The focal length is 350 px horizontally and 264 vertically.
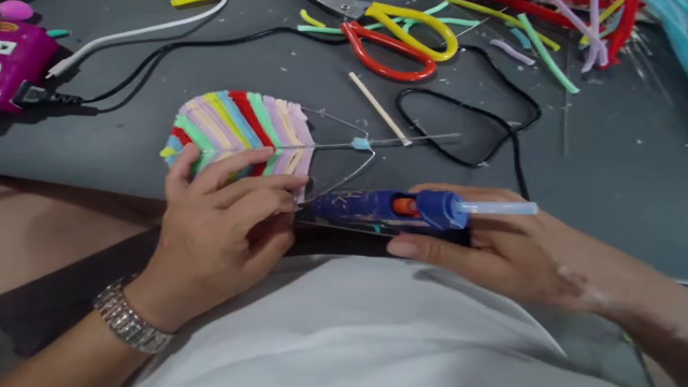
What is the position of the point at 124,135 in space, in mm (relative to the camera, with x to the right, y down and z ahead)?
(-185, -62, 271)

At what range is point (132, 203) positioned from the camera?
31.9 centimetres

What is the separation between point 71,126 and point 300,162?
0.20 meters

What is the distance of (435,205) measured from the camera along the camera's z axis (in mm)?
194

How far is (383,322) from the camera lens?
0.25 metres

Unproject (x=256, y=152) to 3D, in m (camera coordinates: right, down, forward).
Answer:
(-0.068, -0.042, 0.263)

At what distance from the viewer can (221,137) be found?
0.909 ft

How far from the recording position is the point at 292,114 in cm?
29.0

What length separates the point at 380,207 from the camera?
0.699 ft

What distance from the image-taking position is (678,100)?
37.7 centimetres

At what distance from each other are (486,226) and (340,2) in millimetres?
307

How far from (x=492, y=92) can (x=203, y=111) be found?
27.4cm

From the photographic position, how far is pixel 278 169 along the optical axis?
282mm

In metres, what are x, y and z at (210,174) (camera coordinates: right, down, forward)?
(-0.098, -0.019, 0.251)

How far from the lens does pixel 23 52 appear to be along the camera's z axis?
0.23 meters
